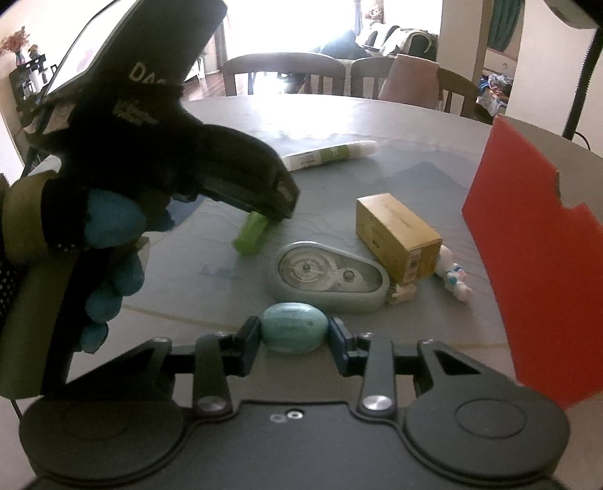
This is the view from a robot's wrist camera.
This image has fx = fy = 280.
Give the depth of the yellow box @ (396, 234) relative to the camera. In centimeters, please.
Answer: 16.5 cm
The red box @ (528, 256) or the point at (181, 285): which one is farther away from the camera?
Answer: the point at (181, 285)
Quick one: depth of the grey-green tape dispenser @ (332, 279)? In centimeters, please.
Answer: 17.6 cm
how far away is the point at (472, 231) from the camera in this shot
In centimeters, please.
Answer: 21.6 cm
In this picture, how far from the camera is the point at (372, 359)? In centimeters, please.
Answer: 7.9 cm
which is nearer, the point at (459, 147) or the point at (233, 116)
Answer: the point at (459, 147)
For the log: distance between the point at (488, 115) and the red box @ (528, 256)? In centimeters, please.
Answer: 339.3 cm
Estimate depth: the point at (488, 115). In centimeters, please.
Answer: 232.0 cm
